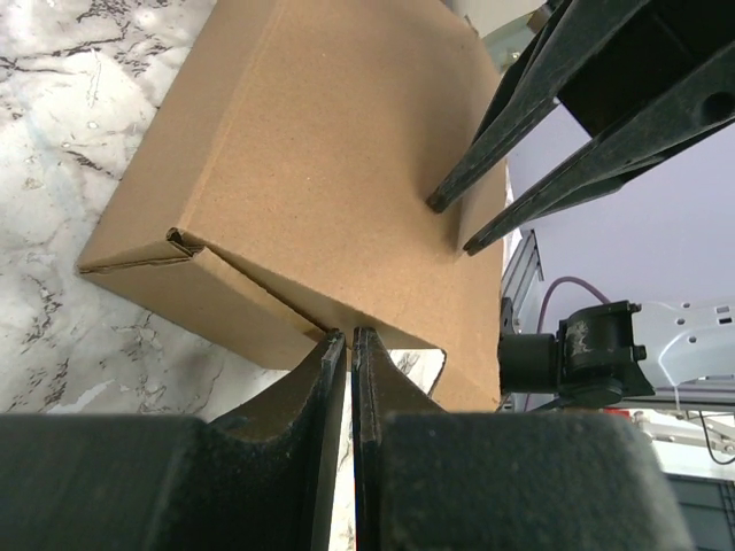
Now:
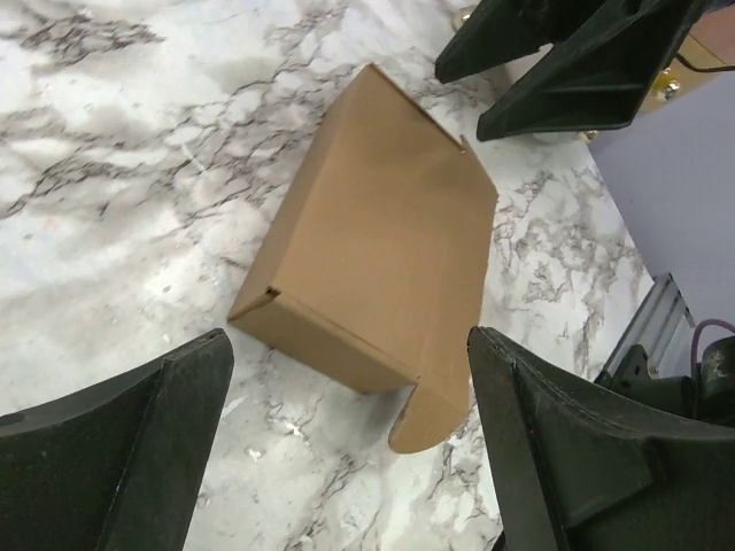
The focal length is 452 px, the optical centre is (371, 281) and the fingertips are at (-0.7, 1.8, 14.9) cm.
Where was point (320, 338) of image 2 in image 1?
[244, 307]
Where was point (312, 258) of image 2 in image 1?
[246, 185]
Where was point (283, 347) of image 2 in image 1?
[167, 313]
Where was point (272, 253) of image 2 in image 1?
[169, 165]
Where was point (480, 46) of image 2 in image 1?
out of view
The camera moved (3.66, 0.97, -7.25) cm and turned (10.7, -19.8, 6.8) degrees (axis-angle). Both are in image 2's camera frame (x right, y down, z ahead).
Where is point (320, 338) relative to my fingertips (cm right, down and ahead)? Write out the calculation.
In image 1: (244, 307)
Lens distortion: small
Corrected for the turn = (244, 307) rotated by (-10.7, 19.8, -6.8) degrees = (411, 398)
Parallax in x = 411 − 320 = 91 px
Pixels from centre = 411 − 371 = 40 px
Depth = (focal length × move right − pixels from centre × move ahead) / parallax = (452 × 3.66 − 40 × (-7.25)) / 91 = (1654.32 − (-290)) / 91 = 1944.32 / 91 = 21.4 cm
Right of the camera = (x − centre x) × depth / focal length = (320 − 371) × 21.4 / 452 = -2.4 cm
Down from the camera = (y − centre y) × depth / focal length = (338 − 281) × 21.4 / 452 = 2.7 cm
From the fingertips = (right, down, depth) − fingertips = (-2.4, 2.7, 21.4) − (-0.7, 1.8, 14.9) = (-1.7, 0.9, 6.5) cm
Would closing now pinch that exact spot? no
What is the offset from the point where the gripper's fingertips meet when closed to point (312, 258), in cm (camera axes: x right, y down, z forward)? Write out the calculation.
In image 1: (246, 185)
Lens distortion: small
Corrected for the turn = (246, 185) rotated by (-10.7, 19.8, -6.8) degrees = (401, 279)
Parallax in x = 401 − 312 = 89 px
Pixels from centre = 401 − 371 = 30 px
Depth = (focal length × move right − pixels from centre × move ahead) / parallax = (452 × 3.66 − 30 × (-7.25)) / 89 = (1654.32 − (-217.5)) / 89 = 1871.82 / 89 = 21.0 cm
Right of the camera = (x − centre x) × depth / focal length = (312 − 371) × 21.0 / 452 = -2.7 cm
Down from the camera = (y − centre y) × depth / focal length = (258 − 281) × 21.0 / 452 = -1.1 cm
From the fingertips = (right, down, depth) − fingertips = (-2.7, -1.1, 21.0) − (-0.7, 1.8, 14.9) = (-2.0, -2.9, 6.1) cm
Would closing now pinch that exact spot? no
